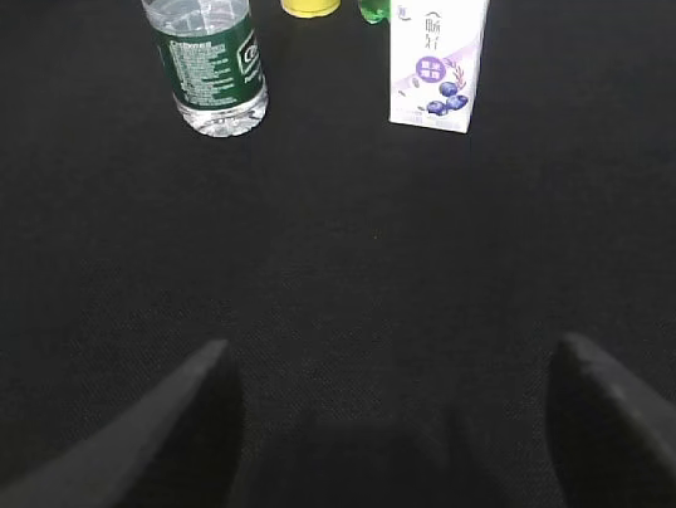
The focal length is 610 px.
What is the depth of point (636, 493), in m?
0.08
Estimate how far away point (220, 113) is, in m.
0.35
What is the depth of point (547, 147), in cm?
35.9
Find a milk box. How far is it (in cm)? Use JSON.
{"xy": [439, 53], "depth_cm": 32.4}
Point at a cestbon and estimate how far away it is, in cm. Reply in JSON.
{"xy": [202, 53], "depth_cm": 32.5}
